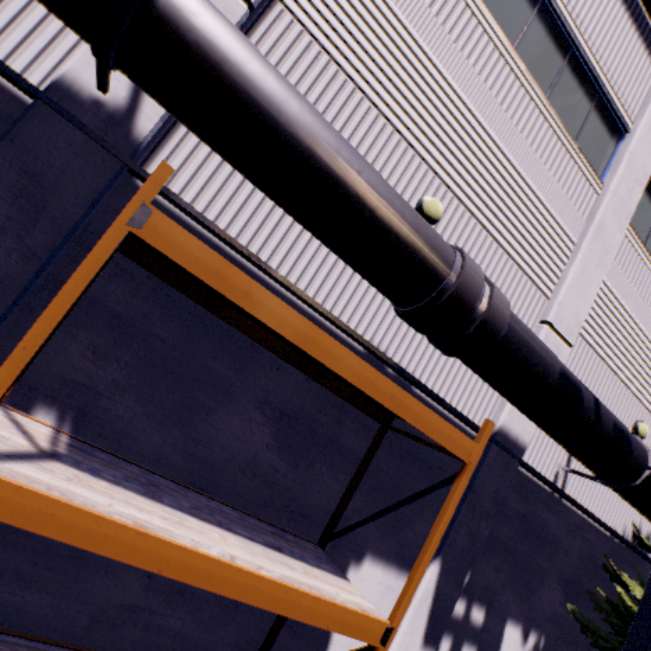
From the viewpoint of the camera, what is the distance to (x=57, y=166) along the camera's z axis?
4705mm

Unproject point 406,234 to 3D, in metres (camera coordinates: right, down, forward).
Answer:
(0.94, -1.04, 5.05)

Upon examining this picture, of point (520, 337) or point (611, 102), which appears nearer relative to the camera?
point (520, 337)

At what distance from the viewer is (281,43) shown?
592 cm

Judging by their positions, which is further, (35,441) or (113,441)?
(113,441)

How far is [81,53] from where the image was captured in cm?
475

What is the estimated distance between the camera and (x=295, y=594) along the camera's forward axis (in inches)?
169

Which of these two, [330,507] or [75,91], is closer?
[75,91]

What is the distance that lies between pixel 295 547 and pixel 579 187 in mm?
8567

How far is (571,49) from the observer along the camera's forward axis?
8.69 meters

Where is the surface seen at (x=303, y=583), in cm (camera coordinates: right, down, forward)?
(-22, 267, 460)

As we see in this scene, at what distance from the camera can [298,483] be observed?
6.38 m

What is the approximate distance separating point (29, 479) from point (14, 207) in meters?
2.71

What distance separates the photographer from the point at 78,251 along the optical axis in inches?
197

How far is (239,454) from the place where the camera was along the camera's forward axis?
19.6ft

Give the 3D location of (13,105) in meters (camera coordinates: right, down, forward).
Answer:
(-3.17, -2.24, 4.69)

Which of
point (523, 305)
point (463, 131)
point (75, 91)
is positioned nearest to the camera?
point (75, 91)

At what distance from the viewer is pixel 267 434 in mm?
6130

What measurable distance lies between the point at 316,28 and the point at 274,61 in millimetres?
847

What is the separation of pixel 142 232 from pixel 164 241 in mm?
169

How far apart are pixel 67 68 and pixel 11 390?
338 centimetres

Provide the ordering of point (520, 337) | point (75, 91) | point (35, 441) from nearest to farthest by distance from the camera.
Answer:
point (35, 441) < point (75, 91) < point (520, 337)

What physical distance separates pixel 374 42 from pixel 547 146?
405 centimetres
